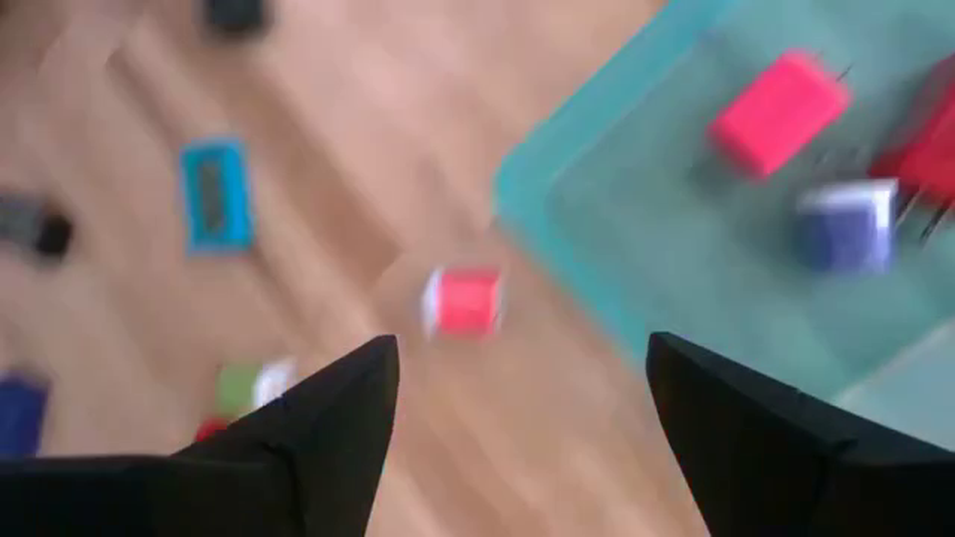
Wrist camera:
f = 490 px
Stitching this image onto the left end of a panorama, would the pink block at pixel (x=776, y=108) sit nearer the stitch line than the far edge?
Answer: yes
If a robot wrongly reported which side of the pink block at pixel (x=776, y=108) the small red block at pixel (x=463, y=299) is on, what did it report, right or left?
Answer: right
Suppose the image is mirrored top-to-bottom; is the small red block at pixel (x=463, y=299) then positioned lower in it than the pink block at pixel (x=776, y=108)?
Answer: no
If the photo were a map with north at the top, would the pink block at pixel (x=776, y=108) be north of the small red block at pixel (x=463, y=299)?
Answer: yes
